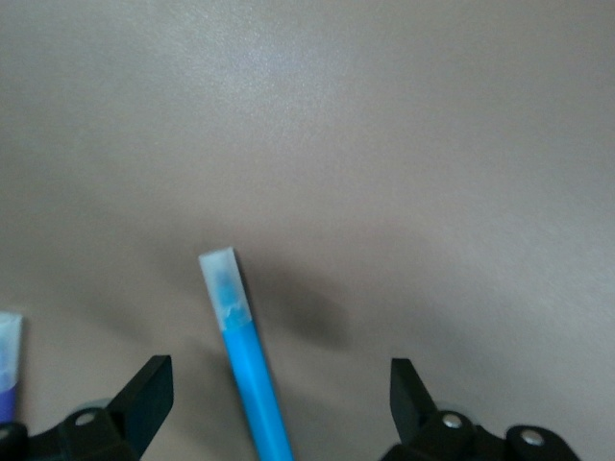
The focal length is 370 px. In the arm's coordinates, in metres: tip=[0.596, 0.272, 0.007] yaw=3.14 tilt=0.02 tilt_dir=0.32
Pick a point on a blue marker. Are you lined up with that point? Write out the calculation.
Blue marker: at (252, 371)
Where the gripper would land: (287, 351)
Offset right in the image ≈ -0.016 m
Offset up in the image ≈ -0.005 m
Image right, in the arm's axes = (cos(yaw), sin(yaw)) = (cos(3.14), sin(3.14)) = (-1.000, 0.002)
Image up, in the arm's axes = (-sin(yaw), cos(yaw)) = (-0.002, -1.000)
Move = offset right × image right + offset up × image up = -0.016 × (-1.000, 0.002) + (-0.005) × (-0.002, -1.000) = (0.016, 0.005) m
New position = tip + move = (0.596, 0.272) + (0.016, 0.005) = (0.612, 0.277) m
Distance to move = √(0.016² + 0.005²) = 0.017 m
Lined up (within 0.02 m)? 0.017 < 0.02, so yes
